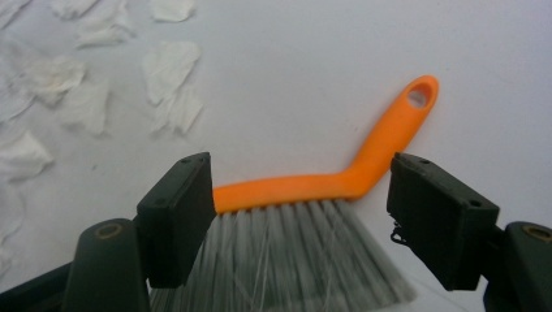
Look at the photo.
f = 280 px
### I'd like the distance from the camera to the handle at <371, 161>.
approximately 17.7 cm

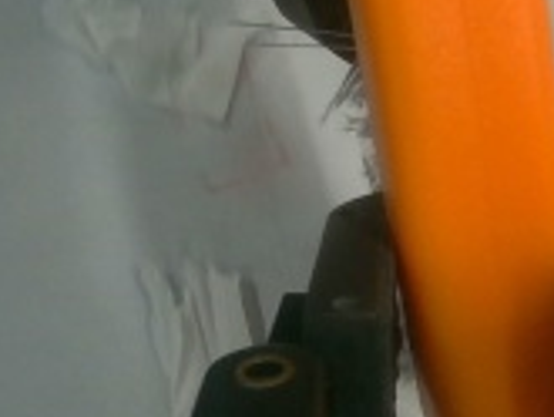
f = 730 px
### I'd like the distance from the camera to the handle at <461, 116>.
approximately 8.0 cm

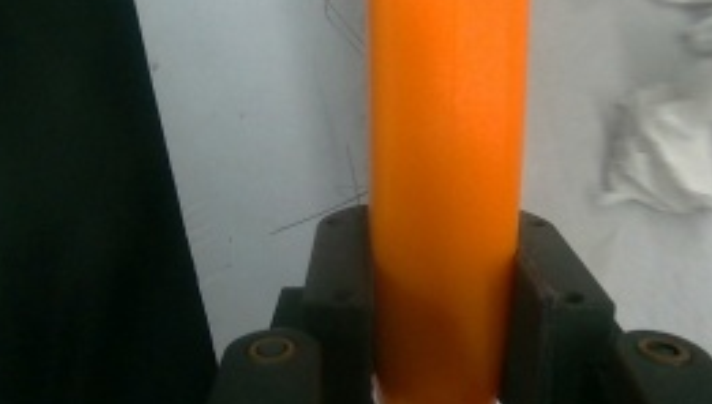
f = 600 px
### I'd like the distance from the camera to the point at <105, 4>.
approximately 18.4 cm

